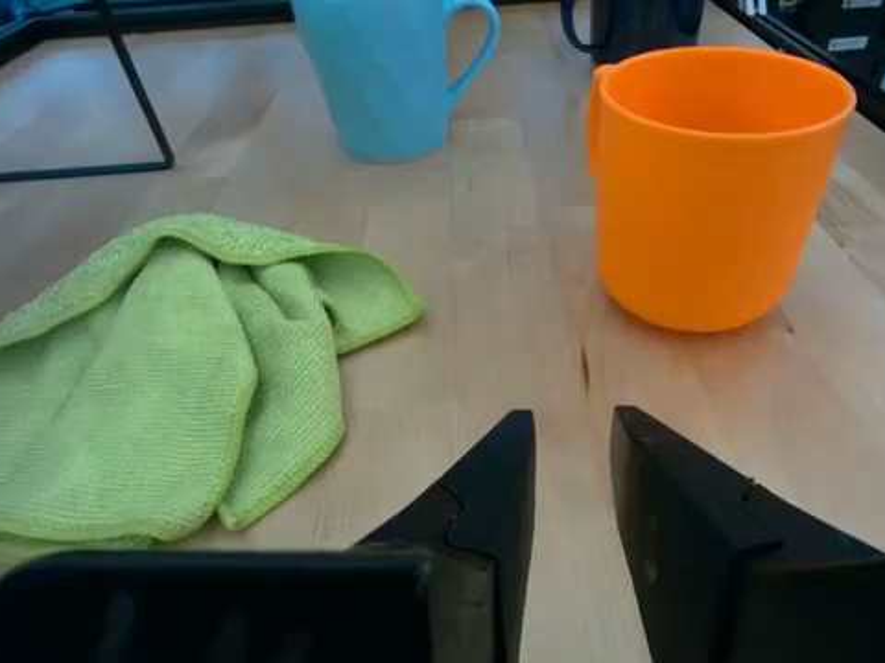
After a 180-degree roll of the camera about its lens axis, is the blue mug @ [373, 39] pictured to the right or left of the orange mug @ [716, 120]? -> Right
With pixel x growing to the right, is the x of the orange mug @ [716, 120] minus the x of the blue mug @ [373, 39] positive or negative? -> Positive
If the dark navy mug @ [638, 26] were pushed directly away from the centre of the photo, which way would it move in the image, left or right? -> Right
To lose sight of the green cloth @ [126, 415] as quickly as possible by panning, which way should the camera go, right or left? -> Right
